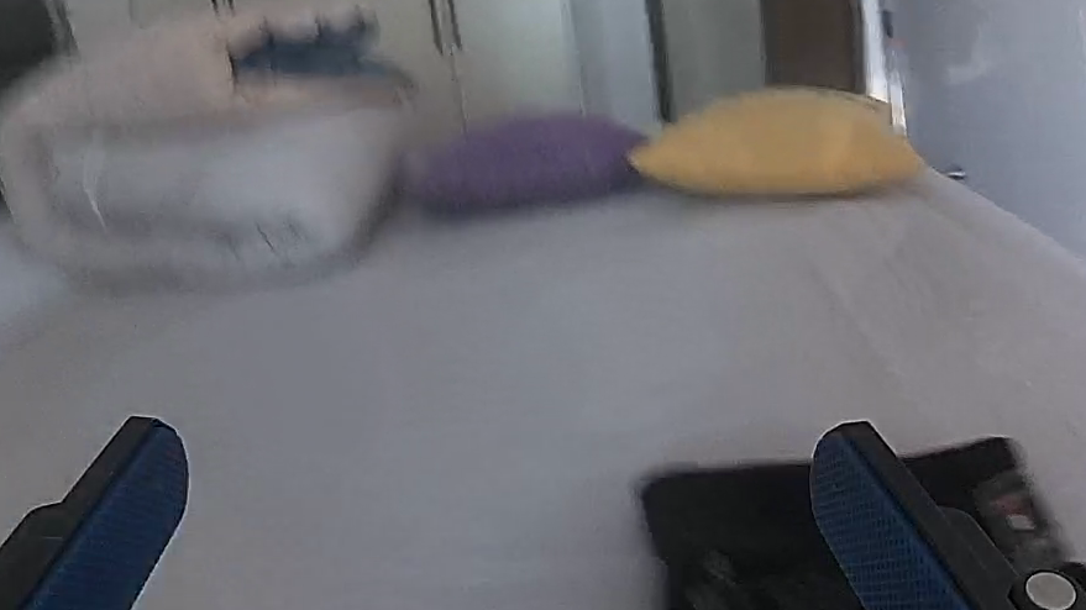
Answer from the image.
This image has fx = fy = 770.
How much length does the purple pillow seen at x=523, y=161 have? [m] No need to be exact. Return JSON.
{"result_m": 0.4}
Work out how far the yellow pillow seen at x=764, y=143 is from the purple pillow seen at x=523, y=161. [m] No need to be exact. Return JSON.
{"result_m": 0.4}
